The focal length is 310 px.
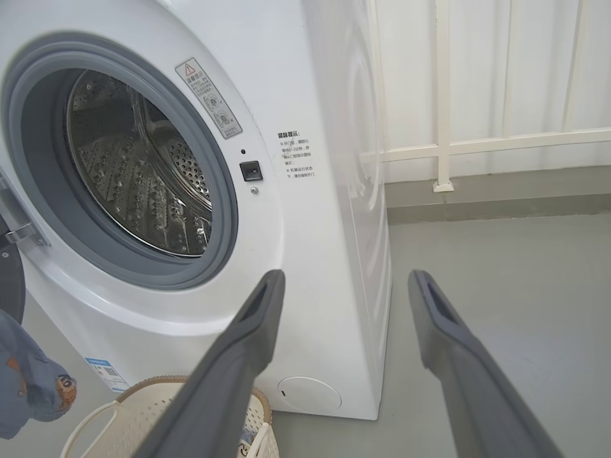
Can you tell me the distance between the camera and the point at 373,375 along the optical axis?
18.08 inches

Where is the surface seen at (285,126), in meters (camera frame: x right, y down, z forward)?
(-0.018, -0.093, 0.288)

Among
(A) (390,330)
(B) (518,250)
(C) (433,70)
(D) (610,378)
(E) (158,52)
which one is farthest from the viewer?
(C) (433,70)

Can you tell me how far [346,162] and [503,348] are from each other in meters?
0.504

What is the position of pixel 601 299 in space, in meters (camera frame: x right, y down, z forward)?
(0.632, 0.153, 0.596)

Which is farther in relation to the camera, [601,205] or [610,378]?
[601,205]

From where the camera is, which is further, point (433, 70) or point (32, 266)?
point (433, 70)

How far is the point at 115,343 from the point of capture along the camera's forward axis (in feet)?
1.872

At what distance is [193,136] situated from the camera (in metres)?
0.341

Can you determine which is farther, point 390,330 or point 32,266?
point 390,330

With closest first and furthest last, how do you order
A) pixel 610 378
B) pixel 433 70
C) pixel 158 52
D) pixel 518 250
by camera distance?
pixel 158 52 < pixel 610 378 < pixel 518 250 < pixel 433 70

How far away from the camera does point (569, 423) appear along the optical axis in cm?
42.4

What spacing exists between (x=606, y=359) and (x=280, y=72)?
697mm

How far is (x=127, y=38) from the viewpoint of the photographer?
1.007 ft

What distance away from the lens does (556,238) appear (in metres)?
0.809

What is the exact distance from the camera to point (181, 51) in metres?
0.298

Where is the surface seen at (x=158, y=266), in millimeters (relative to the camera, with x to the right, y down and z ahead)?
(-224, 58, 499)

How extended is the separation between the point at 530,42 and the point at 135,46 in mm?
1031

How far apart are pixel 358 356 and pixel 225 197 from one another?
0.271m

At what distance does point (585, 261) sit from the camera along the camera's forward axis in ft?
2.310

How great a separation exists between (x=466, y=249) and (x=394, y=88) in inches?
21.84

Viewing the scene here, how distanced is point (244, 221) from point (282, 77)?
6.87 inches

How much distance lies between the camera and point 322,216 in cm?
32.5
